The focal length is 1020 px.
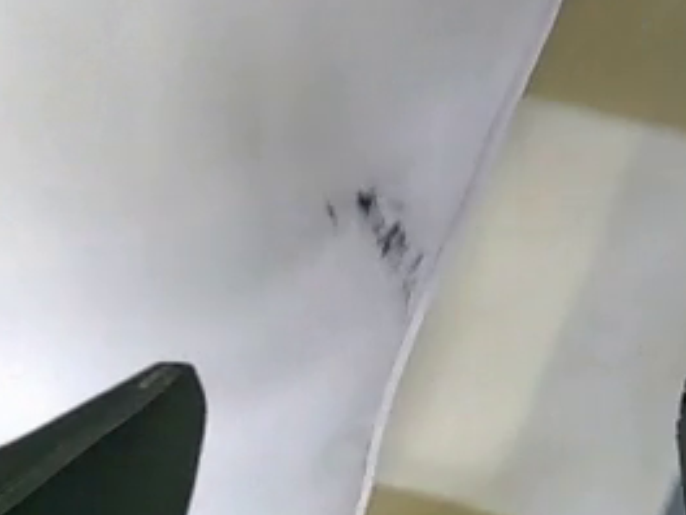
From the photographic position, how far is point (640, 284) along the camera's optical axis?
305mm

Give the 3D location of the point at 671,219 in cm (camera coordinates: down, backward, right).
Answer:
(-1.1, -29.6, 9.8)

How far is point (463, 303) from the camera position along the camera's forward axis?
30.6 centimetres

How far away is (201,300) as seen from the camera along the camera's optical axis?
0.213 meters

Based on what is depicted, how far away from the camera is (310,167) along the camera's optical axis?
0.674ft

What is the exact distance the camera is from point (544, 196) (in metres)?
0.294

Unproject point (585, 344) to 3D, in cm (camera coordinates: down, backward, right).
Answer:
(2.7, -31.3, 7.6)

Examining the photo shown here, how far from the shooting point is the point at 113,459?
4.65 inches

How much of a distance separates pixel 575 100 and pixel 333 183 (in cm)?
10.5

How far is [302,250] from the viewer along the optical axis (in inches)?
8.31

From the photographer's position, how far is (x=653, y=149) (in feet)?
0.945

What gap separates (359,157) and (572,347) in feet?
0.446

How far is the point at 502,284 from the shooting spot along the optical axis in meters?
0.304

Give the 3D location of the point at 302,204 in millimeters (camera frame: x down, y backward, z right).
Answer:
(-11, -208, -8)

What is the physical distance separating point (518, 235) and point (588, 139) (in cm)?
3.5
